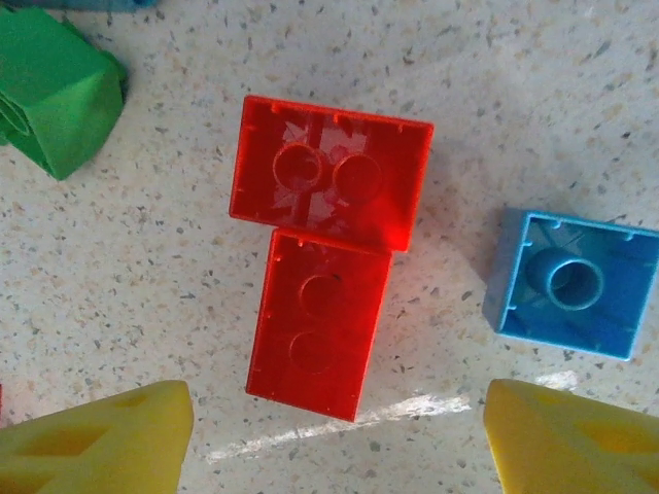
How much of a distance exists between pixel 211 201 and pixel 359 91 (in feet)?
0.191

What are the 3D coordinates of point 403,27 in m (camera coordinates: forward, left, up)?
(0.115, -0.021, 0.064)

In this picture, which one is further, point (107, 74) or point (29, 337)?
point (29, 337)

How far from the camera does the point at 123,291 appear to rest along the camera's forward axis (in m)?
0.142

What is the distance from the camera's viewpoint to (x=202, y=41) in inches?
4.92

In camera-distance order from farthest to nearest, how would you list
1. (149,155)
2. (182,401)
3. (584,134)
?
(149,155) > (584,134) > (182,401)

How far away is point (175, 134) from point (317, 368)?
87 mm

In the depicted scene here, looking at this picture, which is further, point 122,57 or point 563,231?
point 122,57

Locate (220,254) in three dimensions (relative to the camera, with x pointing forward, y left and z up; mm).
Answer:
(134, 36, -1)

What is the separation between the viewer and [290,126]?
10.1 cm

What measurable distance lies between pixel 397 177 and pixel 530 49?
0.055 metres

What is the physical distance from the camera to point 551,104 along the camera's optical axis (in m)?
0.111

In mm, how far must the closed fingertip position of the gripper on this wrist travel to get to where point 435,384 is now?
47

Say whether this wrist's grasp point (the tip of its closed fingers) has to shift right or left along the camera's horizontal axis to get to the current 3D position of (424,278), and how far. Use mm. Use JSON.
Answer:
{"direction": "right", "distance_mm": 27}

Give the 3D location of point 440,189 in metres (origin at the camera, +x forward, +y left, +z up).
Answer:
(0.119, -0.032, 0.018)

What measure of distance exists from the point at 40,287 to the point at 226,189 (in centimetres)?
8.2

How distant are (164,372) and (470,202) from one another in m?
0.118

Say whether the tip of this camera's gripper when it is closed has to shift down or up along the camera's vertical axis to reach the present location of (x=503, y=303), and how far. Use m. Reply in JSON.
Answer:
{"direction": "up", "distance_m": 0.021}

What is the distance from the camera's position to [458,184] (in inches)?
4.65

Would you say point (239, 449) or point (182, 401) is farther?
point (239, 449)

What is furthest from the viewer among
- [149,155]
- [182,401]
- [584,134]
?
[149,155]

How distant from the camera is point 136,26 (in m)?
0.128

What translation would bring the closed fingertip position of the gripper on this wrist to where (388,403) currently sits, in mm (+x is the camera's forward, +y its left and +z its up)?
(38, -17, -15)

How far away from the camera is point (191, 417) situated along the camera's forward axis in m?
0.094

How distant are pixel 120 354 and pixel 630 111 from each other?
0.179 metres

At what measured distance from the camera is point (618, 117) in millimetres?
109

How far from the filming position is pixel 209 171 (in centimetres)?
13.0
